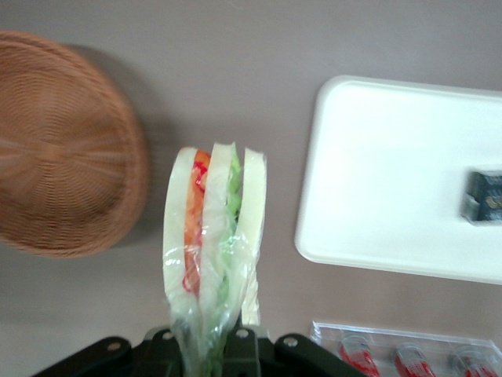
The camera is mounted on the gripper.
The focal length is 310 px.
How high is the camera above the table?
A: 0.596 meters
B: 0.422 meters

B

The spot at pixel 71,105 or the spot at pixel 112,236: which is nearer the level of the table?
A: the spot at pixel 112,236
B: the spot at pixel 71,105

B

